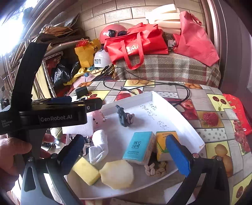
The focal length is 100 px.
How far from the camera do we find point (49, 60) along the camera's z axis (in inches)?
28.39

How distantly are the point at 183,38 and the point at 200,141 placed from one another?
53.6cm

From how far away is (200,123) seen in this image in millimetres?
235

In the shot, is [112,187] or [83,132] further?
[83,132]

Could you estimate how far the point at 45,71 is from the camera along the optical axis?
0.709m

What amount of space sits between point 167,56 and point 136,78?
10.06 inches

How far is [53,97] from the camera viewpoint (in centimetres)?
88.0

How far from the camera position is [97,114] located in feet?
0.873

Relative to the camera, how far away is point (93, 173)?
15.4 centimetres

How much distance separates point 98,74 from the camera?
74.0 cm

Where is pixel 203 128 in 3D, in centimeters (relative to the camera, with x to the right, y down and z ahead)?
(24.0, 6.6, 21.7)

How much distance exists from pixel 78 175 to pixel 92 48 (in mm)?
886

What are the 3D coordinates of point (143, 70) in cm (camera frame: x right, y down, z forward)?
(11.8, -23.6, 58.9)

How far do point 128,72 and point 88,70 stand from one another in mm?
419

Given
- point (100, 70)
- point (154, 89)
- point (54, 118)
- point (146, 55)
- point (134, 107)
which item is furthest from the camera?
point (100, 70)

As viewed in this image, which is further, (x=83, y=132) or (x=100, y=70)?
(x=100, y=70)

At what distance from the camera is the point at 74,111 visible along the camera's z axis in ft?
0.301
